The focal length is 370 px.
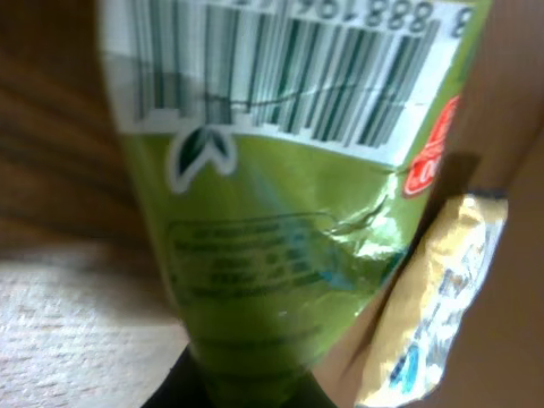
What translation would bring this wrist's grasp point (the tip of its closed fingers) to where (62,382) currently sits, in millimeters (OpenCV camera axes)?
(-48, 14, 0)

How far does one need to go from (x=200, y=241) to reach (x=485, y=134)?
0.361 meters

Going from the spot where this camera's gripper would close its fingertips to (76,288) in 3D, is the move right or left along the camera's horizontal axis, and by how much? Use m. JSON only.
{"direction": "left", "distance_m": 0.039}

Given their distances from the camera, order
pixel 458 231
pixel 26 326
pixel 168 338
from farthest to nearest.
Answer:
pixel 458 231, pixel 168 338, pixel 26 326

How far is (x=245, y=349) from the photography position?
2.73 inches

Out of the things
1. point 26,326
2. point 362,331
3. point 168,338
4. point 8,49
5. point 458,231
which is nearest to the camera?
point 8,49

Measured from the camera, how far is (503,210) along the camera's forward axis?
13.02 inches

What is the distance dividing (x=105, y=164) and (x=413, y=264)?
0.927 ft

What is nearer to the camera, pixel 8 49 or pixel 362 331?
pixel 8 49

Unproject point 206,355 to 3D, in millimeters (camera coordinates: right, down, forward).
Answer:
(-13, 30, 71)

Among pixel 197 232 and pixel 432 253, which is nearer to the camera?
pixel 197 232

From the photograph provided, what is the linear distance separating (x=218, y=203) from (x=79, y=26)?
4.2 centimetres

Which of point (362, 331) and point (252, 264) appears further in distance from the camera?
point (362, 331)

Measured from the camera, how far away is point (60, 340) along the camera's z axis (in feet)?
0.292

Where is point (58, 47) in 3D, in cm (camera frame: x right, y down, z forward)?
(-3.9, -2.8, 6.3)

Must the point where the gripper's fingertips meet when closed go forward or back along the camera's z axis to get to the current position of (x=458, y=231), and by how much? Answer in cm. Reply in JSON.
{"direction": "forward", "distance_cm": 20.0}

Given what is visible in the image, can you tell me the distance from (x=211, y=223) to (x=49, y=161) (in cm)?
3.5

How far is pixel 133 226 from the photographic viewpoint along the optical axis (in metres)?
0.092

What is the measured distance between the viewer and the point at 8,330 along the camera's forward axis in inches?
3.03

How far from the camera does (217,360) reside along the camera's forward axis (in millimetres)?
69

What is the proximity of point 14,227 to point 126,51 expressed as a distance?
41mm

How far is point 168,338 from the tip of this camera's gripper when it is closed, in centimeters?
4.0

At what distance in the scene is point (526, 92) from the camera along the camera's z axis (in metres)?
0.430

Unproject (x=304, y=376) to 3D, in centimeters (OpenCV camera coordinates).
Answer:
(0.6, 3.0, 6.5)

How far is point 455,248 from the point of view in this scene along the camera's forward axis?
0.297m

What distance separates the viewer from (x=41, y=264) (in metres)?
0.077
